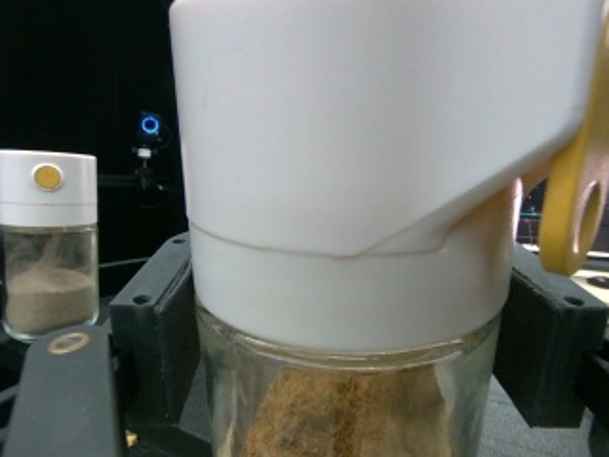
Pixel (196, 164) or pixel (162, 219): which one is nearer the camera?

Pixel (196, 164).

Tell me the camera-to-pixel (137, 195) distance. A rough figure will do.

52 in.

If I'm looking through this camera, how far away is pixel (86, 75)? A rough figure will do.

45 in.

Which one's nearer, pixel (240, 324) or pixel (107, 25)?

Pixel (240, 324).

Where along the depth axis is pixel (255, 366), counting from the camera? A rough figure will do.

3 in.

